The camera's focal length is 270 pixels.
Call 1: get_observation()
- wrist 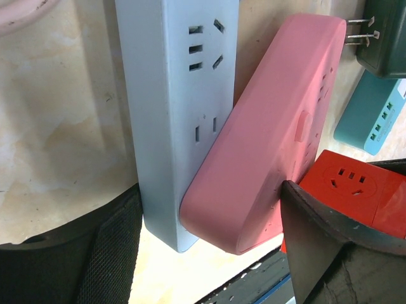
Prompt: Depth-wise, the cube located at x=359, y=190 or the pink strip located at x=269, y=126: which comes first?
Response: The pink strip.

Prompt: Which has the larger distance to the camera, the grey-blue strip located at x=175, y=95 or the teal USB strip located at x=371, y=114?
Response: I'd go with the teal USB strip.

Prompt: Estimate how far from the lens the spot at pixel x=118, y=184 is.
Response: Looks like 144 mm.

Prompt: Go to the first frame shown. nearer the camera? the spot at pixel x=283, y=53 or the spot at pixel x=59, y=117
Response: The closer one is the spot at pixel x=59, y=117.

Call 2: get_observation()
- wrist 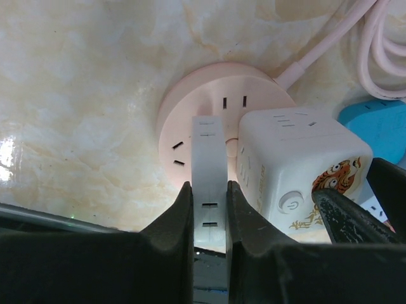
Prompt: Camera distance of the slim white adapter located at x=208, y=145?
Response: 139 mm, roughly.

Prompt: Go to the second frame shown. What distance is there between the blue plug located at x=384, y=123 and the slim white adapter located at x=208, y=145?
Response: My estimate is 154 mm.

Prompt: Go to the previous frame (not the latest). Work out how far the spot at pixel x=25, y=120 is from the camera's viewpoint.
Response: Its depth is about 108 mm.

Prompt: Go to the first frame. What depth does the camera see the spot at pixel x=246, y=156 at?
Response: That's 118 mm.

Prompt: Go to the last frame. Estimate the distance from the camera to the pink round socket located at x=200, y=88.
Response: The pink round socket located at x=200, y=88 sits about 164 mm away.

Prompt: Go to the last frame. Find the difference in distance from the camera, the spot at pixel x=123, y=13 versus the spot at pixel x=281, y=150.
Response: The spot at pixel x=123, y=13 sits 29 mm further back.

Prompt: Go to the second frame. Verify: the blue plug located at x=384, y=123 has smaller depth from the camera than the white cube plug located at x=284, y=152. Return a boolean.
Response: False

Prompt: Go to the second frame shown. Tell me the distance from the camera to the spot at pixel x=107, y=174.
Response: It's 230 mm away.

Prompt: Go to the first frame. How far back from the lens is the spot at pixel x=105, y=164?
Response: I'd estimate 135 mm.

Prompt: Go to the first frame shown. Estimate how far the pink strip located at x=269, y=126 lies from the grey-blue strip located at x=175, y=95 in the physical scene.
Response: Just about 47 mm.

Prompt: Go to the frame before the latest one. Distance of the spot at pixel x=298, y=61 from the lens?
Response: About 132 mm.

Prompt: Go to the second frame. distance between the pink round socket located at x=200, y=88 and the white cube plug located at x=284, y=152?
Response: Somewhere around 65 mm.

